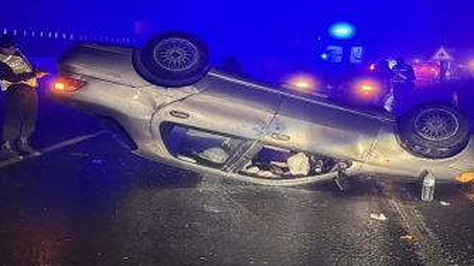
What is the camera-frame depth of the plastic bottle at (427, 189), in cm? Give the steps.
Opposite edges: (429, 173), (426, 201)
True size across the line of sight: about 30.4 cm
Apparent size = sqrt((429 - 426)^2 + (201 - 173)^2) = 28 px
Focal length: about 520 px
Depth = focal length * true size / apparent size = 520 * 30.4 / 28 = 564.6 cm
